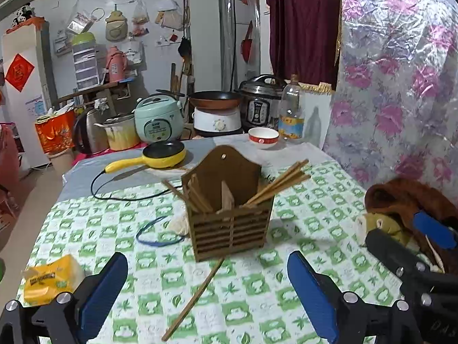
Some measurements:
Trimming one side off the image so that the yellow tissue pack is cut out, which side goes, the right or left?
left
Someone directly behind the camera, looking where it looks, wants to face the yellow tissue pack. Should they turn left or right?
left
